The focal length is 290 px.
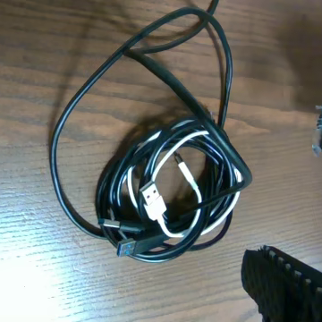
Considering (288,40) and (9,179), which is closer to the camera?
(9,179)

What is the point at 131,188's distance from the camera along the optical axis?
23.6 centimetres

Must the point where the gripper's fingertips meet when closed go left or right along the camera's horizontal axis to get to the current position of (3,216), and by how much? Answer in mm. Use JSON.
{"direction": "left", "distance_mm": 93}

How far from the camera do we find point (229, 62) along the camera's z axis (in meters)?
0.265

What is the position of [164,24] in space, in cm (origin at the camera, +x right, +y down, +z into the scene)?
(0.2, -10.8, 23.3)

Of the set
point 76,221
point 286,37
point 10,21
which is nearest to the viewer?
point 10,21

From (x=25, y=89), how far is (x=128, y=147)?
85 mm

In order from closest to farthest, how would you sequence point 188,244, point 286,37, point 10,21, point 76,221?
point 10,21
point 76,221
point 188,244
point 286,37

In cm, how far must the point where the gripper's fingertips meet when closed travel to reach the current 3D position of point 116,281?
16.3

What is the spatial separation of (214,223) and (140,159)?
0.086m

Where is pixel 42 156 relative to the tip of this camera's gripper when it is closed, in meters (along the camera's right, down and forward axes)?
(-0.068, -0.037, 0.103)

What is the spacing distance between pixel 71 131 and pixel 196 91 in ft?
0.373

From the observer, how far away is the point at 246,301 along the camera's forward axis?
0.325 metres

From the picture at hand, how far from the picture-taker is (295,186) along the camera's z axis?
1.114 feet

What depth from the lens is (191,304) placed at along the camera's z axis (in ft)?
0.943

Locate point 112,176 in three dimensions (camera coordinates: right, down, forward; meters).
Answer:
(-0.037, 0.012, 0.218)

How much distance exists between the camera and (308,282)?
79 millimetres

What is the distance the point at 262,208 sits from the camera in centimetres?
31.8

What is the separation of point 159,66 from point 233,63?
79 mm

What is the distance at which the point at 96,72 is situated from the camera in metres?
0.206

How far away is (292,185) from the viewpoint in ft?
1.105

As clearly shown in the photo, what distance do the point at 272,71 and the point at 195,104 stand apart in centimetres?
10.5

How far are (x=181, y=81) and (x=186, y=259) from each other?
0.527 ft

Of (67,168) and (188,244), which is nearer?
(67,168)

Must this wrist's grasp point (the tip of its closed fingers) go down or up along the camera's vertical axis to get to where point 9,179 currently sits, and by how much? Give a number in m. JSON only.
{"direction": "up", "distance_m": 0.021}

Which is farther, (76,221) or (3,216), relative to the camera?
(76,221)

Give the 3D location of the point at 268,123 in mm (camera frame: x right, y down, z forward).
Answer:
(104, -37, 306)
